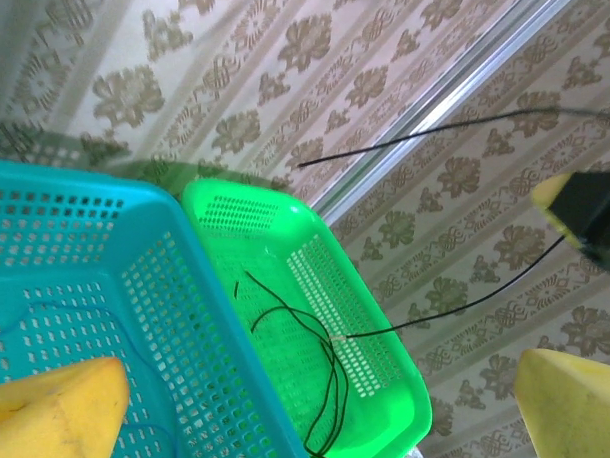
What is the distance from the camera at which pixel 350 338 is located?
0.569 meters

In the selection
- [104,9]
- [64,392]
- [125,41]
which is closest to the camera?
[64,392]

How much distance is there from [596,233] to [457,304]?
35.9 centimetres

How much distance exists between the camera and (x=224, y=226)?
54.8 centimetres

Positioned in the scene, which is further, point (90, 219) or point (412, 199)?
point (412, 199)

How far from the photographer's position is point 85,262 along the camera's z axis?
0.392 meters

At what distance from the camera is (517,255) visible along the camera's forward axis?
1.843 feet

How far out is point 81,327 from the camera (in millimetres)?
361

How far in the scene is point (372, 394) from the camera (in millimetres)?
535

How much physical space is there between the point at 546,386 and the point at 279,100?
1.467ft

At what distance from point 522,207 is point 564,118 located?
0.438 ft

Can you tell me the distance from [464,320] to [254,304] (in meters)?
0.329

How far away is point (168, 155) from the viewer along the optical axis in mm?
459

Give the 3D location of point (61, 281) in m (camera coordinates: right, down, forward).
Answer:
(-0.233, 0.050, 0.374)

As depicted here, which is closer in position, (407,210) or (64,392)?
(64,392)

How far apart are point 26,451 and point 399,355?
1.688 ft

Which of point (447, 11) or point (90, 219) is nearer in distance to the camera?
point (90, 219)

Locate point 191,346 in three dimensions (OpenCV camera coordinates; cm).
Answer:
(-10.5, 10.9, 36.2)

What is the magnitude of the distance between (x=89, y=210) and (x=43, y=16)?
15.6 centimetres

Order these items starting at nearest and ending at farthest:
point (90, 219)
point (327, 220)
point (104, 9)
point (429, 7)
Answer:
point (104, 9) → point (90, 219) → point (429, 7) → point (327, 220)

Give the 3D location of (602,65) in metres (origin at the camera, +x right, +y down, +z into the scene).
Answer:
(0.398, -0.219, 0.509)

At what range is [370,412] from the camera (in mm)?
523

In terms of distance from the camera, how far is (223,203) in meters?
0.513
